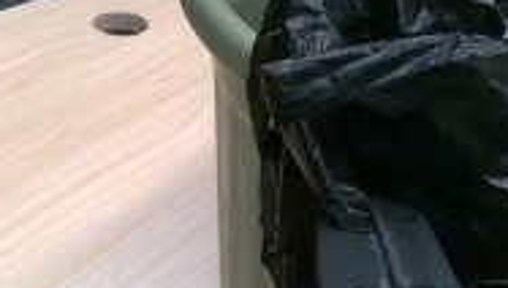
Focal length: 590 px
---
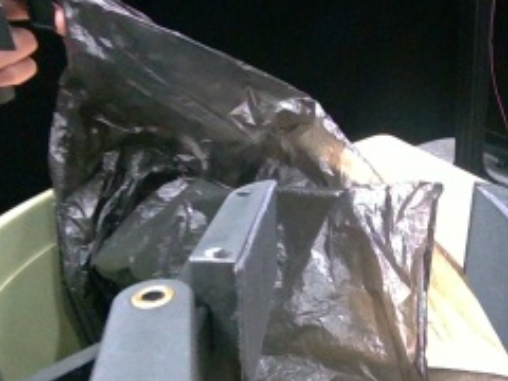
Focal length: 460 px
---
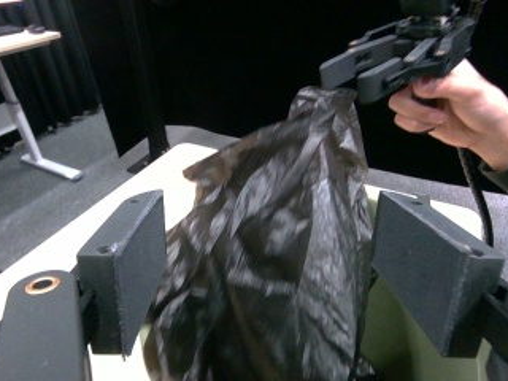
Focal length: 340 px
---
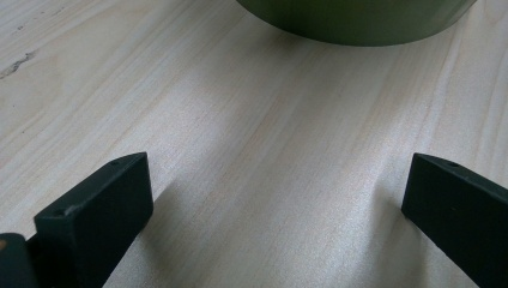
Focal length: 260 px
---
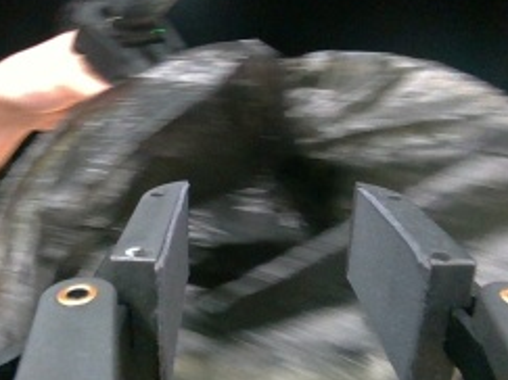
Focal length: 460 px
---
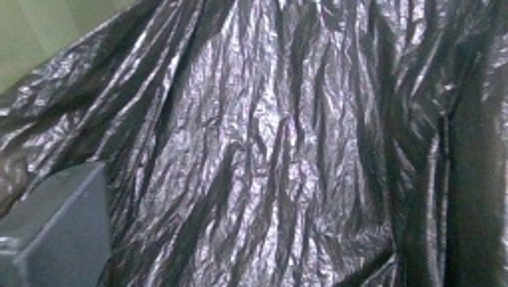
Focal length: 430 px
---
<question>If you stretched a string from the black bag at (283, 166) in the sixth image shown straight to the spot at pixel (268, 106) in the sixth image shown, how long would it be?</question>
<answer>20 mm</answer>
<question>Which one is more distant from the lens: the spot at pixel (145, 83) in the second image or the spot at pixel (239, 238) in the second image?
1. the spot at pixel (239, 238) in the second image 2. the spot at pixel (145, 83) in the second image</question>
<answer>2</answer>
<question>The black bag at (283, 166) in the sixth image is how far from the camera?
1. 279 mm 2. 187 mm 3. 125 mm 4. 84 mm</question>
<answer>3</answer>
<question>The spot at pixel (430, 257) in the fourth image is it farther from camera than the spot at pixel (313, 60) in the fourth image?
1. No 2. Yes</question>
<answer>1</answer>
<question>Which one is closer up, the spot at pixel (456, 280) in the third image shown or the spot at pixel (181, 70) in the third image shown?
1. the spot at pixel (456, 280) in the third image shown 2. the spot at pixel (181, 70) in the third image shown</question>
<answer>1</answer>
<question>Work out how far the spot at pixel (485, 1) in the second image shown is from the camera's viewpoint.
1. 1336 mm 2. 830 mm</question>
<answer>1</answer>
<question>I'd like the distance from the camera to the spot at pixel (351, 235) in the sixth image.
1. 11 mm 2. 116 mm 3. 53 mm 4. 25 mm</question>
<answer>2</answer>
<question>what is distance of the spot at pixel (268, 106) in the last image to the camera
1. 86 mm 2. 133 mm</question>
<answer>2</answer>
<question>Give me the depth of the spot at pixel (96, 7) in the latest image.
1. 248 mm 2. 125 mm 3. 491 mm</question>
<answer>2</answer>
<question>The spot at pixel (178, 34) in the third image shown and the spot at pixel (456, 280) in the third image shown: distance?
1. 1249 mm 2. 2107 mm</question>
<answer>1</answer>
